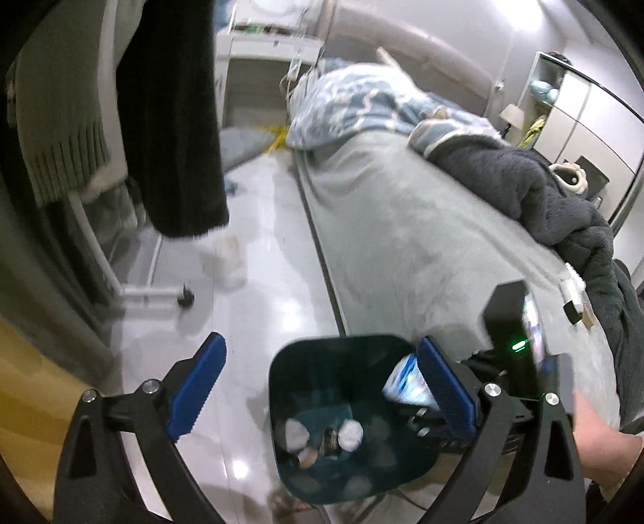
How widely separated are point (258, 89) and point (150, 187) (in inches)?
55.15

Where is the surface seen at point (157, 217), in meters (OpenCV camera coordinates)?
(-0.264, -0.080, 0.334)

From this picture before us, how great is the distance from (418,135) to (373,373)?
483 millimetres

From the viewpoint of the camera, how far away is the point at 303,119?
78.7 centimetres

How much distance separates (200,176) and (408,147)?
0.428 metres

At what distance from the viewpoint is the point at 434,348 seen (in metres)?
0.097

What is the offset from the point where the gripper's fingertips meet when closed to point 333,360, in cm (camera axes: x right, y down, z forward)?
(2.4, 11.9, 25.4)

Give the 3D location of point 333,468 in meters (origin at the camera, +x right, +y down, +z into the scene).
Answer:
(0.029, 0.433, 0.398)

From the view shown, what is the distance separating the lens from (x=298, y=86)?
1063 millimetres

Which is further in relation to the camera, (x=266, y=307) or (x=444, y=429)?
(x=266, y=307)

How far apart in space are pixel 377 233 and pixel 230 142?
1.005 metres

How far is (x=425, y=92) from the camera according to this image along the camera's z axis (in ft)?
4.256

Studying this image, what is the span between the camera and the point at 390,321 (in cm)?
38.7

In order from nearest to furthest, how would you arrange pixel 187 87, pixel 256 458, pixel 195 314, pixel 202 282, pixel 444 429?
pixel 444 429 → pixel 187 87 → pixel 256 458 → pixel 195 314 → pixel 202 282

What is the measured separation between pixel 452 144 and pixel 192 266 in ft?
2.416

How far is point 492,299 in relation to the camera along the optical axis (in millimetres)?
139

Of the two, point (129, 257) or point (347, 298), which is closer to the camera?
point (347, 298)

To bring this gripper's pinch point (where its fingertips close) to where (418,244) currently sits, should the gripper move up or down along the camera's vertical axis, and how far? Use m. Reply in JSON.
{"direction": "up", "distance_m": 0.068}

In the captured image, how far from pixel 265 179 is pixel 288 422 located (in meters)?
0.968

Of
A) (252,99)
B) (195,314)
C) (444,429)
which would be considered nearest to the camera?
(444,429)

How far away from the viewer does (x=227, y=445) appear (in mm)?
399

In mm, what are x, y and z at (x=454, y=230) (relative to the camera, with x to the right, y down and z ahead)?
(195, -51, 316)

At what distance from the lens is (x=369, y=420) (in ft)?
1.475

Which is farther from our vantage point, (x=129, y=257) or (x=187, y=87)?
(x=129, y=257)

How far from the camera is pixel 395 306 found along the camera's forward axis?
0.376 meters

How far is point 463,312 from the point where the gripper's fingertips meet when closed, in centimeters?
22.2

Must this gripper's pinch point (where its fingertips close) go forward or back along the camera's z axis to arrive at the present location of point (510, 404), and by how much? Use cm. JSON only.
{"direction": "back", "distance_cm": 7.6}
